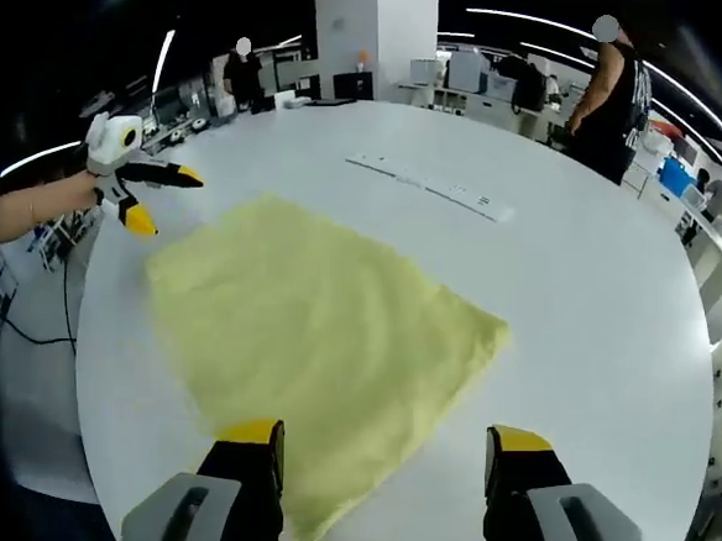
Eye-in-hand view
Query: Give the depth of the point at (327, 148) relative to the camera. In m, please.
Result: It's about 0.521m away.
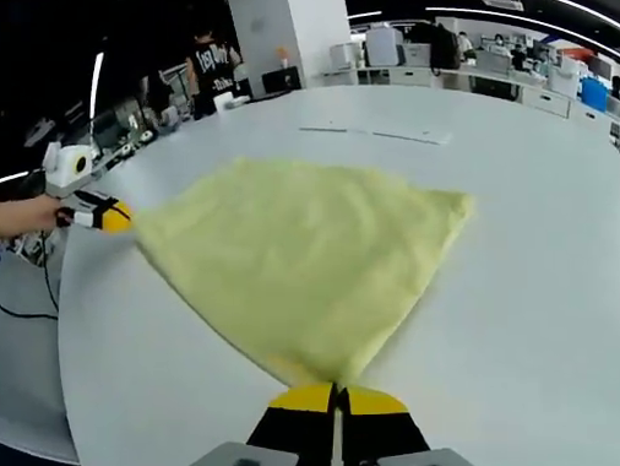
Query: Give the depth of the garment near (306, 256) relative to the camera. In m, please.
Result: It's about 0.207m away.
